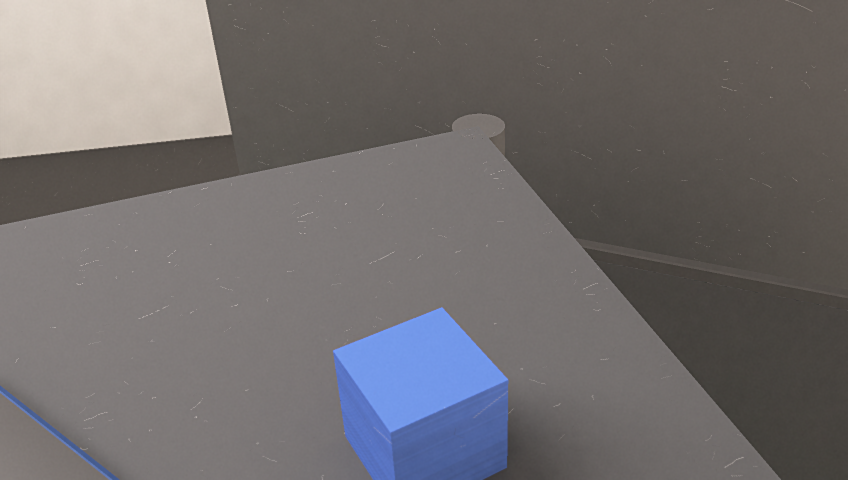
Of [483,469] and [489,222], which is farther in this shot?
[489,222]

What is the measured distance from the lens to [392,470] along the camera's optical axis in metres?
0.182

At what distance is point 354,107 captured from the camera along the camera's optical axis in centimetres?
77.0

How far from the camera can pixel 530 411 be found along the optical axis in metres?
0.215

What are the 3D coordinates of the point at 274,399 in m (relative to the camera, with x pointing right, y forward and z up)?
(-0.038, 0.222, -0.041)

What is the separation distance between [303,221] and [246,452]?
98 millimetres

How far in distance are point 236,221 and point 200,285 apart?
0.034m

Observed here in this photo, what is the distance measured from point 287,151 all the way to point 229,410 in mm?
629

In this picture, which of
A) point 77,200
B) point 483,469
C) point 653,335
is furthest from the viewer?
point 77,200

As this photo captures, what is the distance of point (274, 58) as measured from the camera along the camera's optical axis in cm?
77.5

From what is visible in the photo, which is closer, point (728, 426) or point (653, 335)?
point (728, 426)

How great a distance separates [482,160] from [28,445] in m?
0.177

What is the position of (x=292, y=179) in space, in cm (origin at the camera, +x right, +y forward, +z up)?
(-4.7, 31.0, 2.2)

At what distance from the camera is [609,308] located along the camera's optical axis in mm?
245

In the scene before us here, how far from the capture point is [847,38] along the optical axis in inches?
22.79

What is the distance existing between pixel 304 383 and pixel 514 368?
5.5 centimetres

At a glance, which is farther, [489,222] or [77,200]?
[77,200]

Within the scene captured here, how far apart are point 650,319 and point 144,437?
39.7 cm

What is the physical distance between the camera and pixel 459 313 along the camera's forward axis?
0.246m

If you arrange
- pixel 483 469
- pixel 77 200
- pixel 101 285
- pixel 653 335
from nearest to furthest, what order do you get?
pixel 483 469 → pixel 653 335 → pixel 101 285 → pixel 77 200

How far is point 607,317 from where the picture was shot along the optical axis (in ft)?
0.794

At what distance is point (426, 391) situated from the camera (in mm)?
183

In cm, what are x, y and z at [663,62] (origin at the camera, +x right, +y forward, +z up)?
(17.6, 63.7, 13.0)
